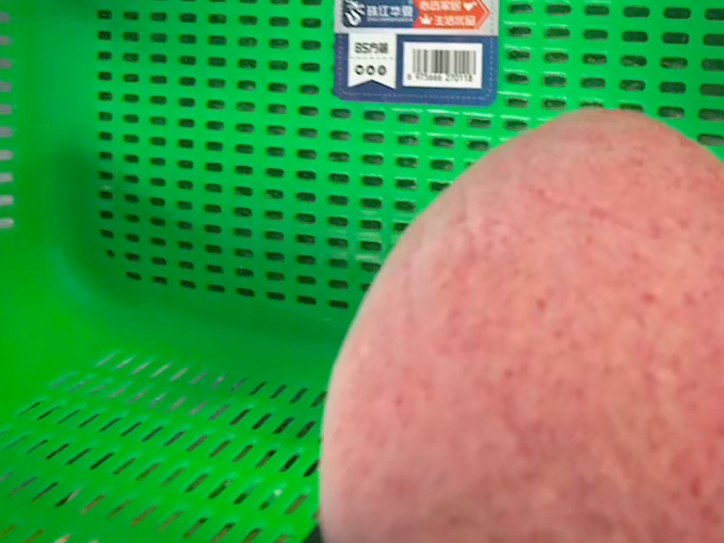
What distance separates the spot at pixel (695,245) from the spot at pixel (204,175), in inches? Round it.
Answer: 8
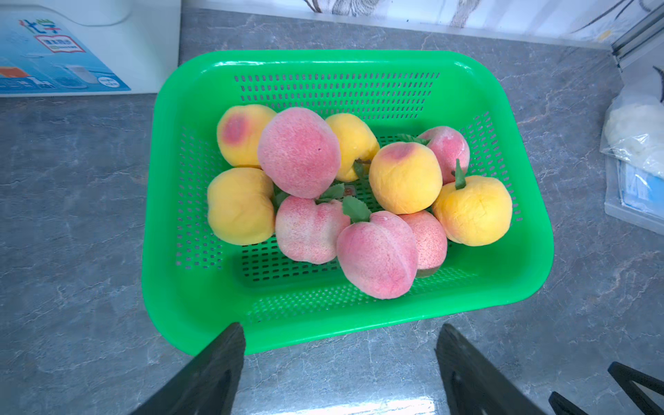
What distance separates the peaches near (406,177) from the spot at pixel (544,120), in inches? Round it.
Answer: 14
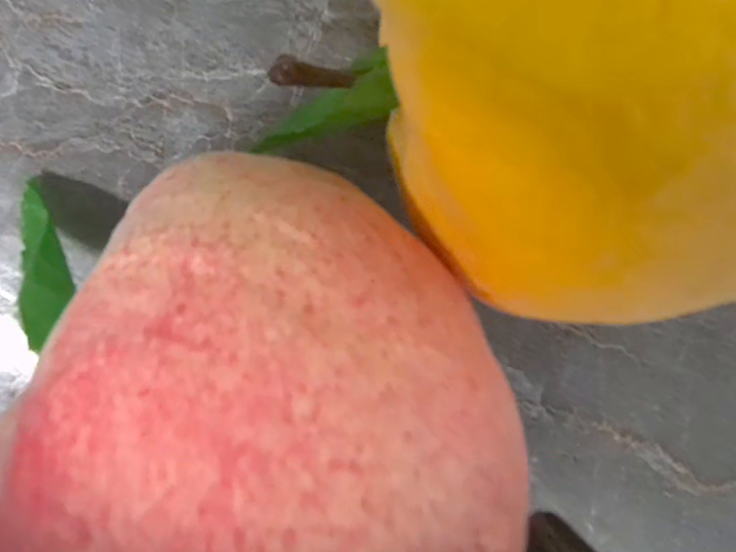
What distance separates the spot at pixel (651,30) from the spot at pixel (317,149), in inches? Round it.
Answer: 3
